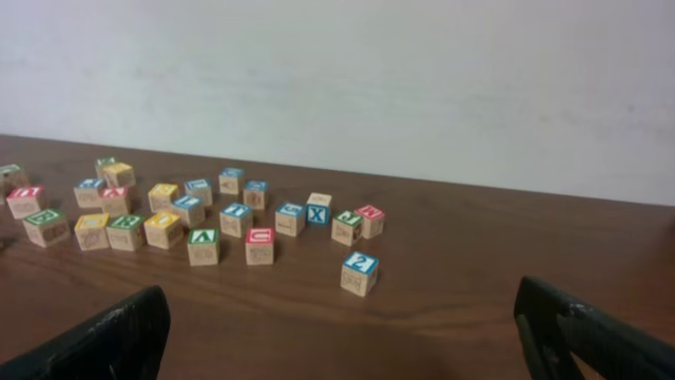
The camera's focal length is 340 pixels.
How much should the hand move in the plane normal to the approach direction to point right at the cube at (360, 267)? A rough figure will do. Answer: You'd move 25 mm to the right and 149 mm down.
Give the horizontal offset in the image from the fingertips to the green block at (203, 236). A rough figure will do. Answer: Approximately 147 mm to the left.
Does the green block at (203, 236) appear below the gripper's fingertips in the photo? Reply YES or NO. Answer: NO.
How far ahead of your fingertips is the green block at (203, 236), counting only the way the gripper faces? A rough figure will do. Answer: I'd say 249 mm.
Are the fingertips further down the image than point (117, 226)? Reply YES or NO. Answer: YES.
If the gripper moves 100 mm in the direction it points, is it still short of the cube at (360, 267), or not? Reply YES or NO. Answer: YES.
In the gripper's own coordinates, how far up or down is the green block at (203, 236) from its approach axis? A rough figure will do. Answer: Move 135 mm down.
